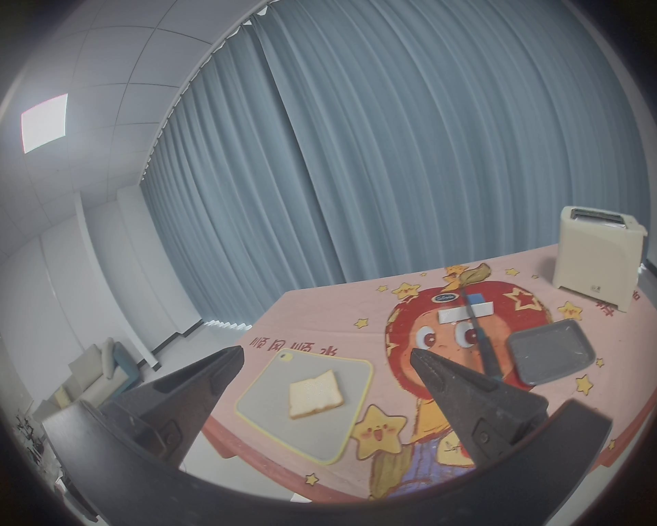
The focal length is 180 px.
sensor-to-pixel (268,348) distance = 46 cm
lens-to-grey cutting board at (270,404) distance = 28 cm
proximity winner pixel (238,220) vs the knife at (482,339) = the knife at (482,339)
